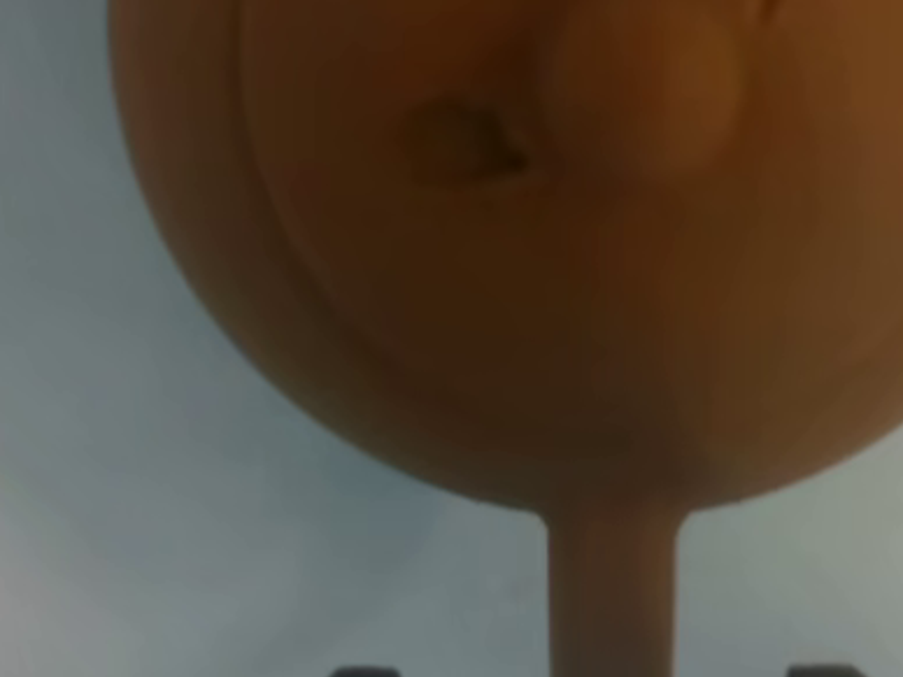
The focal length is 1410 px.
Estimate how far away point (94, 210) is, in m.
0.182
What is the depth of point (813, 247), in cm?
11.0
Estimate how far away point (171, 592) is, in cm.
20.5
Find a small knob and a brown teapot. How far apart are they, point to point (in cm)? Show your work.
Small knob: pixel (638, 63), depth ~ 10.2 cm
Brown teapot: pixel (613, 145), depth ~ 10.3 cm
Gap in the image plane ~ 0.6 cm
Depth gap = 10.3 - 10.2 = 0.1 cm
Total distance = sqrt(gap in the image plane**2 + depth gap**2) = sqrt(0.6**2 + 0.1**2) = 0.6 cm
